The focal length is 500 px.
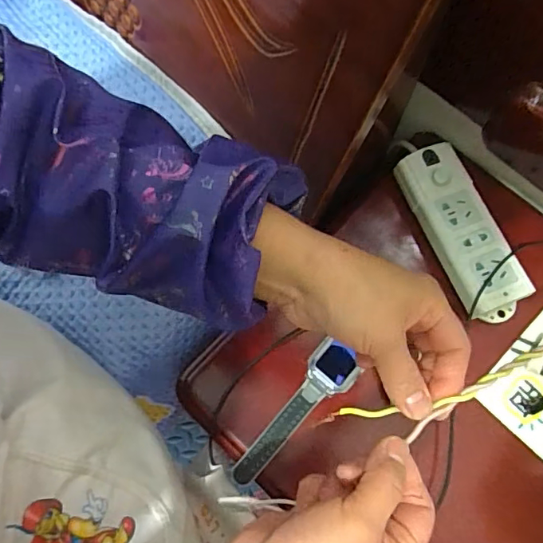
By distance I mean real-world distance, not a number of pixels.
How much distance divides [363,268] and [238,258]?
0.217ft

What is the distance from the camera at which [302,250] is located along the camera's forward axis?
26.5 cm

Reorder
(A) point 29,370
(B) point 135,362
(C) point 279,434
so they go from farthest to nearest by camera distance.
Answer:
(B) point 135,362 → (C) point 279,434 → (A) point 29,370

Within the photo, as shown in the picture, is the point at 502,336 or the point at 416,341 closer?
the point at 416,341

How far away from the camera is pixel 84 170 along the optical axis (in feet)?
0.810

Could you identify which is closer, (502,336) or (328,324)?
(328,324)

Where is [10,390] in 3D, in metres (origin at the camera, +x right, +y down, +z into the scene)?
(-0.176, 0.080, 0.337)

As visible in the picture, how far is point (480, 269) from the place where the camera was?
1.459 ft

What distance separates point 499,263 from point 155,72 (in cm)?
36.4

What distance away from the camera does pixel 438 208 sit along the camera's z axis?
1.525 ft

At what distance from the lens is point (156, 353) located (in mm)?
495

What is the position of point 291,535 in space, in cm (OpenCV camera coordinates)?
(1.0, 12.6, 23.9)

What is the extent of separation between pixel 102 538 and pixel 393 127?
1.436 ft

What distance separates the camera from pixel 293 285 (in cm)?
27.2

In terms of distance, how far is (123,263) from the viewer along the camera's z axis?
0.275 metres

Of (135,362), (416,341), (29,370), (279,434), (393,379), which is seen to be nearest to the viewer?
(393,379)

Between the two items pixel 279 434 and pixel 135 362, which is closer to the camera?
pixel 279 434

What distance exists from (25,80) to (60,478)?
0.829 feet

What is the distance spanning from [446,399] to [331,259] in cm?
10.2

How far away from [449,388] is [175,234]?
0.173m

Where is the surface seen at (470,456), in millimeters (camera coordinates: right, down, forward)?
(197, 184, 495)

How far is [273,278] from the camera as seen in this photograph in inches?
10.79

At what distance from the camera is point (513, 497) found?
0.459m
